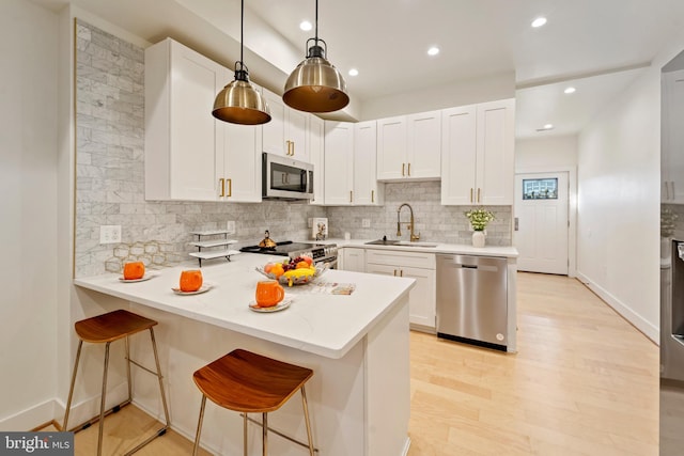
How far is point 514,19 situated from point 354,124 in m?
1.91

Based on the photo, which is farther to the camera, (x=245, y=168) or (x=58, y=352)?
(x=245, y=168)

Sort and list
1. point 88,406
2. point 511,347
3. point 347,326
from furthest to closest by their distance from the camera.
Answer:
point 511,347 > point 88,406 > point 347,326

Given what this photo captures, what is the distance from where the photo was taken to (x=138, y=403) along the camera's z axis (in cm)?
200

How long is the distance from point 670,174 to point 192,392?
234cm

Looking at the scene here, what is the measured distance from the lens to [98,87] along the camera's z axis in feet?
6.14

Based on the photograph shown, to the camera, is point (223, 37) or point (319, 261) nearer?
point (223, 37)

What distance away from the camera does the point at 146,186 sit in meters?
2.11

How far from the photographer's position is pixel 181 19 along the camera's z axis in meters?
1.91

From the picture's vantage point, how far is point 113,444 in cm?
167

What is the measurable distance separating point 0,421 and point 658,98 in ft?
18.8

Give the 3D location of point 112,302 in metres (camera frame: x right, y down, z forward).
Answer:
(-1.54, 0.50, 1.97)

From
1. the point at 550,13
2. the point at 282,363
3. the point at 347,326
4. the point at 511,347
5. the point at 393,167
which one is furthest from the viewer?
the point at 393,167

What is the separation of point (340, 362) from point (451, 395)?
1424mm

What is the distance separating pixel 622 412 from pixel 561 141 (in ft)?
18.1

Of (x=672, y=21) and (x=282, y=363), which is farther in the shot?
(x=672, y=21)

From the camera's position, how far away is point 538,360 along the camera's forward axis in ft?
8.61

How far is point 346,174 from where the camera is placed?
3.83m

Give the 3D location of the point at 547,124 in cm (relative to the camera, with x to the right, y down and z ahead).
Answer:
(357, -180, 509)

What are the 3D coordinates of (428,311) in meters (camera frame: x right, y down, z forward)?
(0.92, 0.89, 3.15)

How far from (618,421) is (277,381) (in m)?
2.20

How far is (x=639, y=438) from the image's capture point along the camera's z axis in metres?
1.70

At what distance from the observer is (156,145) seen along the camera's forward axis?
80.7 inches
